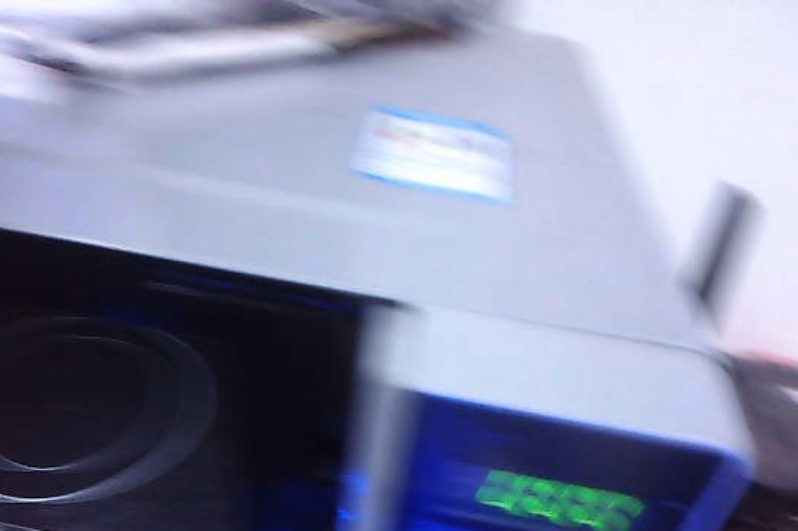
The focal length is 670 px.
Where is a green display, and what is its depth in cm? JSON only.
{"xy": [570, 505], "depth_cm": 15.5}
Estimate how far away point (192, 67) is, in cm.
25.9
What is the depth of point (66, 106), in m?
0.22
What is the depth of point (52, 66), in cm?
24.2
